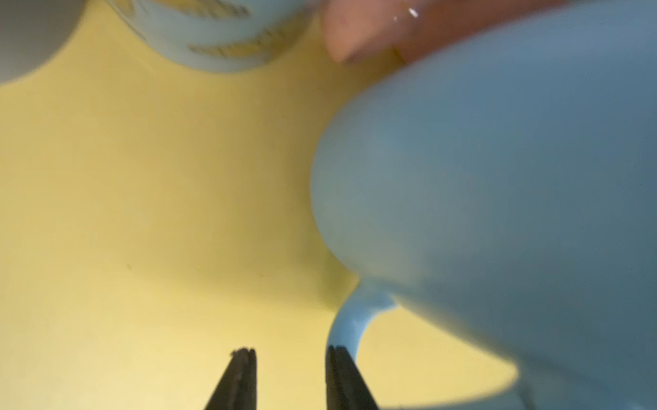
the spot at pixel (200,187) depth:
4.6 inches
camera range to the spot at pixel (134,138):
4.2 inches
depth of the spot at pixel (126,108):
4.1 inches
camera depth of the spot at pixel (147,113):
4.2 inches
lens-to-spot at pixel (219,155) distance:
4.6 inches
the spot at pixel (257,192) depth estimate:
4.9 inches
